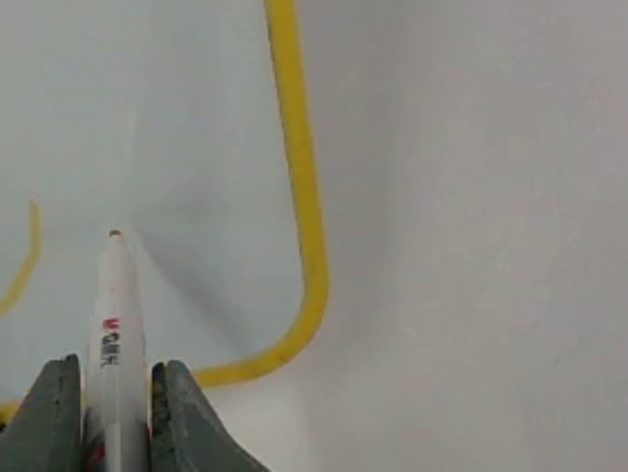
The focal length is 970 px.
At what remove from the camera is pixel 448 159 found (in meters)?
0.320

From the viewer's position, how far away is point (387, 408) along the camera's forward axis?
0.923 ft

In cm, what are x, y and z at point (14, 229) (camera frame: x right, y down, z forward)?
(-7.2, -0.2, 22.3)

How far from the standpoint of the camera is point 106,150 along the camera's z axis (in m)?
0.219

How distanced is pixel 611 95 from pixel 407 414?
0.129 metres

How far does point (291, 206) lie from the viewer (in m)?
0.235

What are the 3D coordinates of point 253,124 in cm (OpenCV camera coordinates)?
(-1.5, -2.6, 22.4)

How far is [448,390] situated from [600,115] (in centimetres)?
10.7

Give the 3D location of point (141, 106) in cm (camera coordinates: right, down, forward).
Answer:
(-3.9, -2.9, 21.6)

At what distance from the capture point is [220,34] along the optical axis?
0.699 ft

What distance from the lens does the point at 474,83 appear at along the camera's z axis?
33.4 centimetres

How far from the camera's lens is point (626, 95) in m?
0.335

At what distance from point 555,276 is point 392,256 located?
0.156 feet

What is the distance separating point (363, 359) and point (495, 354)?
0.037m

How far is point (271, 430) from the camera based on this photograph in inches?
10.86

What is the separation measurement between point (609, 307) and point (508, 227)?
0.037 meters

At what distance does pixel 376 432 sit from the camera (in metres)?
0.278
